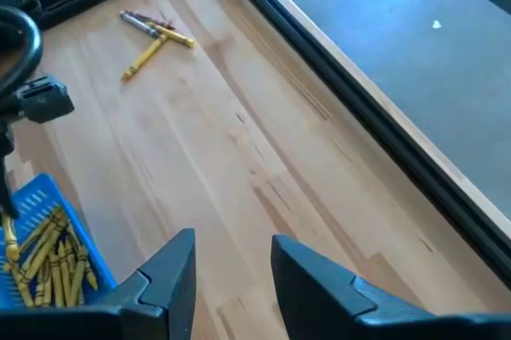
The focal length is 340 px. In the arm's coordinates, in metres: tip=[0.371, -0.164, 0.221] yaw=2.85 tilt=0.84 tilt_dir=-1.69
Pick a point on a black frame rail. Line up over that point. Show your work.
Black frame rail: at (504, 257)
Spot straight below the gripper: (268, 317)
Gap right in the picture ≈ 0.203 m
Gap up in the picture ≈ 0.044 m
Picture right, in the arm's axes = (cos(yaw), sin(yaw)) = (cos(2.85), sin(2.85)) = (-0.958, 0.287)
Picture up, in the arm's axes = (-sin(yaw), cos(yaw)) = (-0.287, -0.958)
Move = gap right * picture right + gap up * picture up = 0.203 * (-0.958, 0.287) + 0.044 * (-0.287, -0.958) = (-0.207, 0.016) m
Target = tip + move = (0.371, -0.164) + (-0.207, 0.016) = (0.164, -0.148) m
Distance to move = sqrt((-0.207)^2 + 0.016^2) = 0.208 m
Lined up before the move (within 0.02 m)? 0.208 >= 0.02, so no
